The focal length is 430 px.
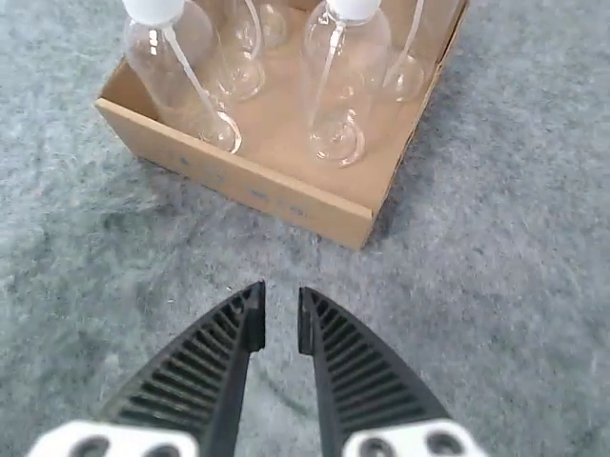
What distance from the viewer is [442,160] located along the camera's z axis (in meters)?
0.276

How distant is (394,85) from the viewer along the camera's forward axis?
294mm

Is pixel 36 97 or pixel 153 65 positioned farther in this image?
pixel 36 97

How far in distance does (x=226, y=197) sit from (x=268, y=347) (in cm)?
9.3

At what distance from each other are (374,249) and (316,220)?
1.77 inches

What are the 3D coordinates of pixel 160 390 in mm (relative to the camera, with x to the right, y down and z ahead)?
(-37, 39, 104)

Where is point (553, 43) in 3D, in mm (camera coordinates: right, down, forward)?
(173, -135, 312)

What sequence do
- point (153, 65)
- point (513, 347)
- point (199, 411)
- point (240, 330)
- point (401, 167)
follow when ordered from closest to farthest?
1. point (199, 411)
2. point (240, 330)
3. point (153, 65)
4. point (513, 347)
5. point (401, 167)

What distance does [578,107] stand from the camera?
0.291 metres

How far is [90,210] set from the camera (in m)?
0.259

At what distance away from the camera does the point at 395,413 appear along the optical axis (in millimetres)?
87

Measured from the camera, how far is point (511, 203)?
26.5 centimetres

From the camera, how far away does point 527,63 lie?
305 mm

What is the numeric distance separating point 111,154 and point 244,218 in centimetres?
9.7

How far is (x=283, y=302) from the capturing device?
0.240 m

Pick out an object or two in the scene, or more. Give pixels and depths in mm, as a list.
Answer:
- box [250, 187]: 229 mm

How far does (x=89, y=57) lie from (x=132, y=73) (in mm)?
88

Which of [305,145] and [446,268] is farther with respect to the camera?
[305,145]
